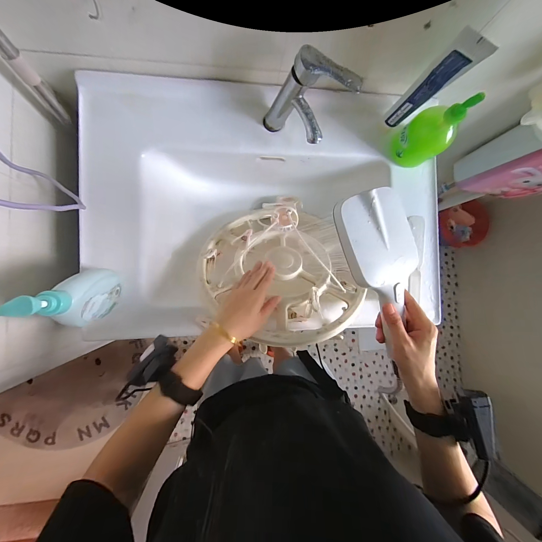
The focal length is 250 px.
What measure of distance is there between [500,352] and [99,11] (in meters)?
1.86

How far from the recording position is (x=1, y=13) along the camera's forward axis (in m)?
0.36

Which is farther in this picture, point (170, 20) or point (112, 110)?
point (112, 110)

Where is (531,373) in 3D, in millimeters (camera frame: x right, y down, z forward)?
(1199, 471, 1142)

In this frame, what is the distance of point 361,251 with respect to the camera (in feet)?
1.03

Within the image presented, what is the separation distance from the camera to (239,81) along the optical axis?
0.47 m

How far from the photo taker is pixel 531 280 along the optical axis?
1.11m

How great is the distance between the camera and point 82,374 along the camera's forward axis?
1.16m

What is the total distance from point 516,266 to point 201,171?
4.720 feet

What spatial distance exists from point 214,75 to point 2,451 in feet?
6.17

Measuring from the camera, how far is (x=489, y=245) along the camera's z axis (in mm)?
1232

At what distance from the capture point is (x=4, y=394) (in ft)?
3.73

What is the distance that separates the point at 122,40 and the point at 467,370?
1.92m

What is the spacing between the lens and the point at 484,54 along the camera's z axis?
1.073ft

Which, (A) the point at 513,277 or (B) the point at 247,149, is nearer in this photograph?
(B) the point at 247,149

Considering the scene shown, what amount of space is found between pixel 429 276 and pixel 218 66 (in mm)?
580

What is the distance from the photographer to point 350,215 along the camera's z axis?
12.34 inches

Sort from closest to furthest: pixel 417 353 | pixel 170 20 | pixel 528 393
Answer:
pixel 417 353, pixel 170 20, pixel 528 393

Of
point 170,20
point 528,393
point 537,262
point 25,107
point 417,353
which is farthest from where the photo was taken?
point 528,393

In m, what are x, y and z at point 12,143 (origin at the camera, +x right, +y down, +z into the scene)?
(-0.404, -0.199, 0.388)

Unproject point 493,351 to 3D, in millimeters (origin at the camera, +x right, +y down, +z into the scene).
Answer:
(1179, 426, 1316)

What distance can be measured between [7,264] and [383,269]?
56.8 centimetres

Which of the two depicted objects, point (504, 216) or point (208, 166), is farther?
point (504, 216)
